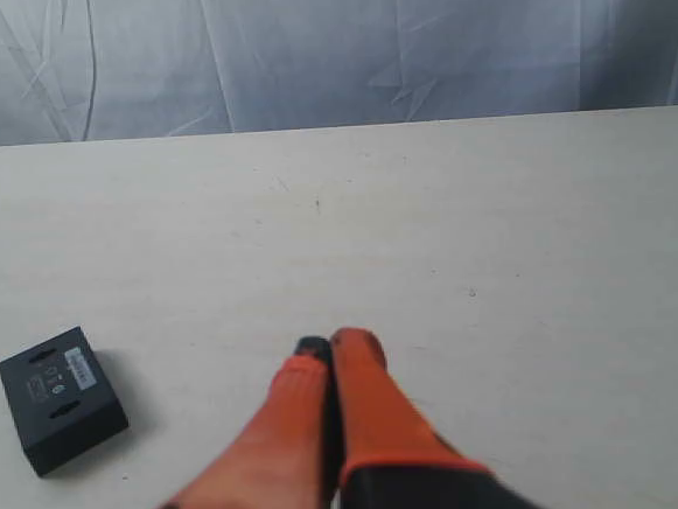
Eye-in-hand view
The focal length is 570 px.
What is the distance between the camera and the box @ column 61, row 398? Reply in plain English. Looks like 33.6 centimetres.
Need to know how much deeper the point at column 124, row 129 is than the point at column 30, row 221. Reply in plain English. 29.4 centimetres behind.
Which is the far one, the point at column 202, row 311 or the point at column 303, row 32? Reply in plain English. The point at column 303, row 32, I'd say.
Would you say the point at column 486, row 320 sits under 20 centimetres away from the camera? No.
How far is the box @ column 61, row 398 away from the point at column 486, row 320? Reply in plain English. They're about 26.7 centimetres apart.
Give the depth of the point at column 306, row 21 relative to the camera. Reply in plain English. Roughly 73.3 centimetres.
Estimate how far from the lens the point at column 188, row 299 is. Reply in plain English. Estimated at 44.0 centimetres.
